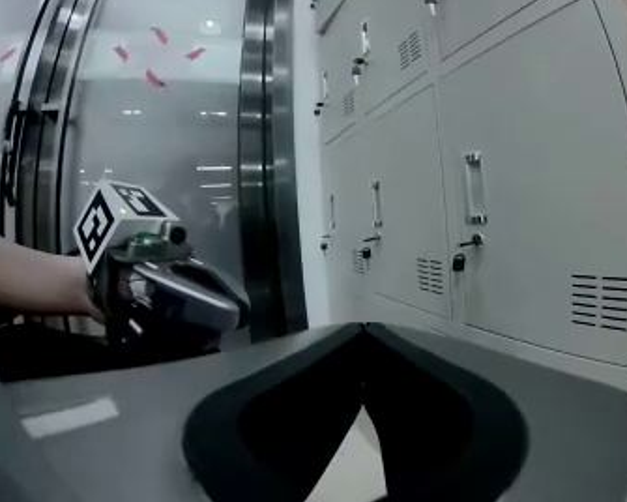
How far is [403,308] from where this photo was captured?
0.58 m

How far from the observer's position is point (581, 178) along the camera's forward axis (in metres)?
0.22

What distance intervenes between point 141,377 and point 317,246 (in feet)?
2.84

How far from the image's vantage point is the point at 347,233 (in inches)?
31.08

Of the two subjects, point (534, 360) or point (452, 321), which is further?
point (452, 321)

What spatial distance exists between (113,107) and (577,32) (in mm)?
1316

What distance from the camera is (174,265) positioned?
0.880 ft

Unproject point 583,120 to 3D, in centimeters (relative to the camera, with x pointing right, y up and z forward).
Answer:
(29.2, 13.3, 20.0)

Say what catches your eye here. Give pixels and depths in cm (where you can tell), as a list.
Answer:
- glass door [126, 96]
- lockers [521, 190]: 29.7 cm

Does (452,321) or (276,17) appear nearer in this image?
(452,321)

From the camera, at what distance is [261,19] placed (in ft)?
3.24

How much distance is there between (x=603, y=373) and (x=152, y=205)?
539mm

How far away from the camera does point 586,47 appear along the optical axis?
0.548 ft

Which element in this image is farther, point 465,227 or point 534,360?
point 465,227

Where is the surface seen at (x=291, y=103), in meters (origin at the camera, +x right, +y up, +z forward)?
(-0.091, 0.496, 0.891)

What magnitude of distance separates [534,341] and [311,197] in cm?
74.7

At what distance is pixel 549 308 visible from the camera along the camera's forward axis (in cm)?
28.4

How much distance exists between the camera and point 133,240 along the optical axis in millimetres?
246
